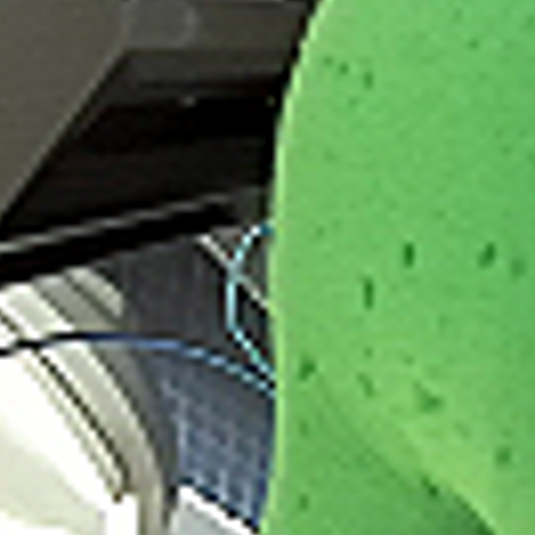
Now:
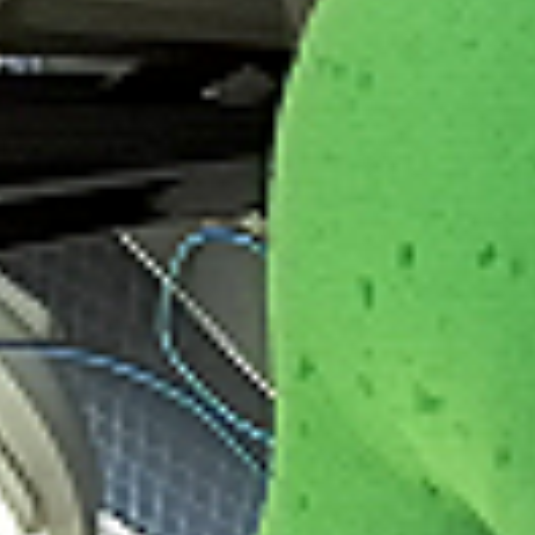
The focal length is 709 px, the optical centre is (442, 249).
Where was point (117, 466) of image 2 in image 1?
[187, 436]
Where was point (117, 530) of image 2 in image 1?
[191, 499]
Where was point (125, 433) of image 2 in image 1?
[195, 407]
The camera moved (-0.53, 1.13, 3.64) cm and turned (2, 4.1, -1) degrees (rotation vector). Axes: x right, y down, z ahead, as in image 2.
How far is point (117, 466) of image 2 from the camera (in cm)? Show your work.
Same point in image 1: (187, 436)
Lens distortion: small
With the camera's turn undone = (187, 436) rotated by (-2, -4.1, 1) degrees = (122, 464)
Shift in x = 122 - 117 = 5 px, too small to triangulate
Depth ≈ 114.3 cm
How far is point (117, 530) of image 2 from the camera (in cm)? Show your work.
Same point in image 1: (191, 499)
Lens distortion: small
With the camera's turn undone = (191, 499) rotated by (-2, -4.1, 1) degrees = (124, 530)
Shift in x = 124 - 117 = 7 px, too small to triangulate
Depth ≈ 118.9 cm
